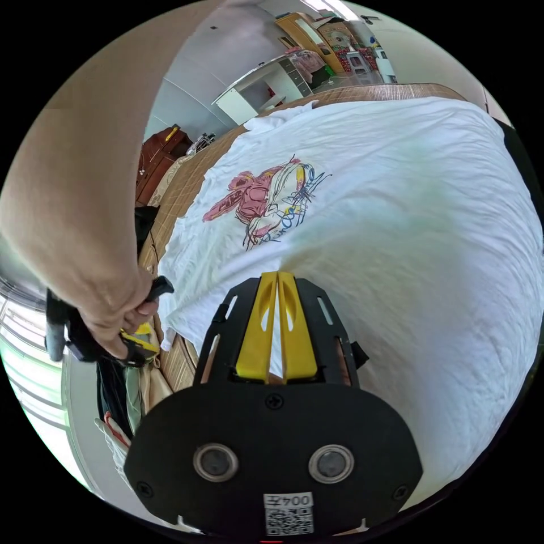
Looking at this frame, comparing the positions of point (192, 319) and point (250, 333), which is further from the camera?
point (192, 319)

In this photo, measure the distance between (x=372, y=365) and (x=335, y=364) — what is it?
0.082m

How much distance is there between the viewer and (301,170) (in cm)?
24.8

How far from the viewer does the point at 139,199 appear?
1.325 m

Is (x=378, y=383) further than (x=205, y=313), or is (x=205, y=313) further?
(x=205, y=313)

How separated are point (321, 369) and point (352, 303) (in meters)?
0.096

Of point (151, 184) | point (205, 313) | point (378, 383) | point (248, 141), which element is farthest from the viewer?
point (151, 184)

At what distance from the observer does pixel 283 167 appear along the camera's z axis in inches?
11.06

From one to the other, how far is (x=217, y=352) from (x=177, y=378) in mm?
365

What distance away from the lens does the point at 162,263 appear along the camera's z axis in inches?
17.57

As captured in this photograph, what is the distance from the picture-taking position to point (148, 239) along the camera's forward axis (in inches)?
40.02

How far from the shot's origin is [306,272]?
18.3cm

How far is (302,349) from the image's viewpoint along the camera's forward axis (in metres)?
0.070

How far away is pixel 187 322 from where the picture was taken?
0.979ft

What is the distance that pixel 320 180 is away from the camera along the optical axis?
0.215 meters

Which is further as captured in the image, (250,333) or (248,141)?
(248,141)

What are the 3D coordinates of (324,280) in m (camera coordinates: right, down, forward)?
(0.056, 0.002, 0.166)

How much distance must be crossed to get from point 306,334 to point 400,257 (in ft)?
0.397

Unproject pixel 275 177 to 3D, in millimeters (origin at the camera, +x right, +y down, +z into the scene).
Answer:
(6, -200, 283)

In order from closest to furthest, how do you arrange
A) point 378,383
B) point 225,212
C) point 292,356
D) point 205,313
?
point 292,356 < point 378,383 < point 205,313 < point 225,212

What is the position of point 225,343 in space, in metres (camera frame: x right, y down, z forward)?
(-0.023, 0.031, 0.072)

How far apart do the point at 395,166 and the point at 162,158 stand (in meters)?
2.245

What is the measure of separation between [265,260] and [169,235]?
0.614 m
